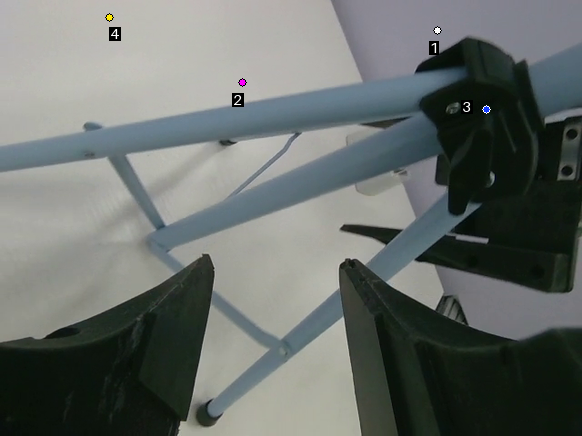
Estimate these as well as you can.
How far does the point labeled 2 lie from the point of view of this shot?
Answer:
458 millimetres
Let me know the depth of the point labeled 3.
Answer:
116 millimetres
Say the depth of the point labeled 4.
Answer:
339 millimetres
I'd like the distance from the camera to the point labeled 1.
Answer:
648 millimetres
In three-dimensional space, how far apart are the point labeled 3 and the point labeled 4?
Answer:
365 millimetres
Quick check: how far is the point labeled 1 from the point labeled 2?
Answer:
418 millimetres
